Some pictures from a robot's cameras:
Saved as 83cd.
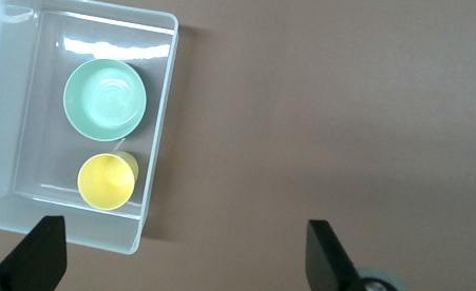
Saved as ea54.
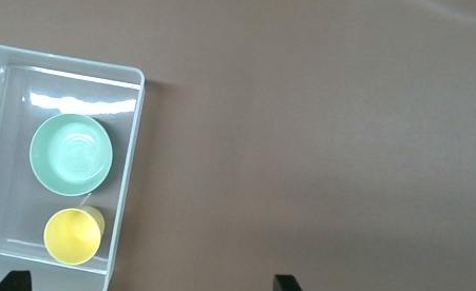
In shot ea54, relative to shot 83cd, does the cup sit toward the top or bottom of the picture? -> Bottom
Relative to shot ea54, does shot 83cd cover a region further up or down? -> Down
